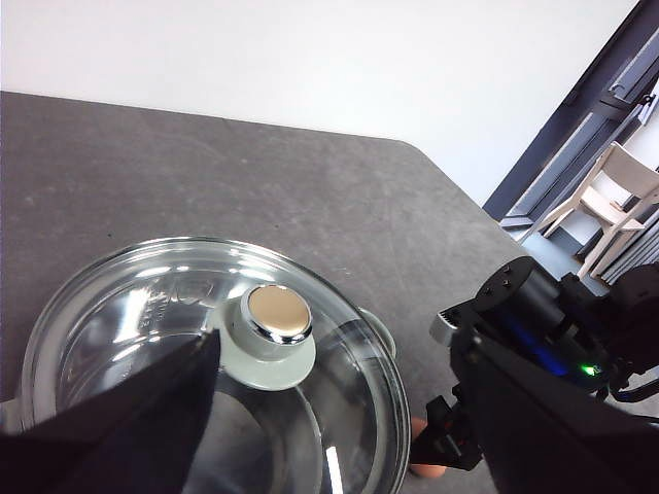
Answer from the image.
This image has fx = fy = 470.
1. Along the approach direction, how far is the lid past the fingertips? Tell me briefly.
The lid: 20.4 cm.
2. If I want the fingers aimed exactly at the lid, how do I shift them without going forward? Answer in a sentence.
Shift it 2.3 cm to the left and 20.0 cm down.
